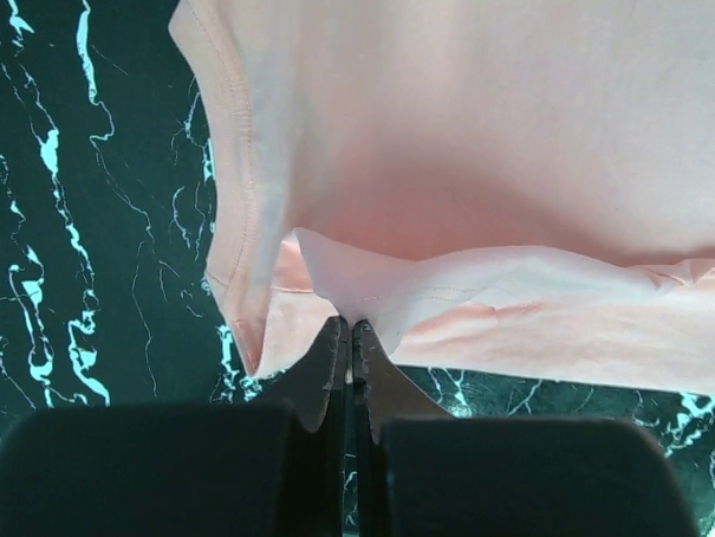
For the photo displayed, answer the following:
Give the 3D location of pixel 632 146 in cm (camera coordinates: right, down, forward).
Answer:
(14.3, -6.4, 23.8)

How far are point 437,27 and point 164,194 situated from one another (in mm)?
185

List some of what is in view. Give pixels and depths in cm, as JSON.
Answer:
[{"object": "cloth", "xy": [475, 159], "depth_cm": 25.1}]

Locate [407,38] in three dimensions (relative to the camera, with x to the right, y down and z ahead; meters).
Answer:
(0.025, -0.116, 0.230)

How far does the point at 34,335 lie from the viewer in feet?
1.142

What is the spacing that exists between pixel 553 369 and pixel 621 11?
0.201 m

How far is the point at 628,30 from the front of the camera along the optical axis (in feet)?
0.710

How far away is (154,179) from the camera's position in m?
0.281

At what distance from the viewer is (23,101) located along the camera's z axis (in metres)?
0.271

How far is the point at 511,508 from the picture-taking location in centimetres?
2.9

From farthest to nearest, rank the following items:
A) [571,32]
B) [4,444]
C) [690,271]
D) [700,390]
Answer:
[700,390] → [690,271] → [571,32] → [4,444]

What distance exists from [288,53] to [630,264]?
0.735ft

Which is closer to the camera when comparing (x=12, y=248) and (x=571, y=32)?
(x=571, y=32)

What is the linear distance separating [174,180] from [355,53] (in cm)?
13.1

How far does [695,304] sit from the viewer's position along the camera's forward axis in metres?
0.258

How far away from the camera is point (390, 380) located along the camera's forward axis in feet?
0.295

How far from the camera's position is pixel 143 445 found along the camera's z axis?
0.103ft

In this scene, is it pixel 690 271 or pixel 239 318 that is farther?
pixel 239 318
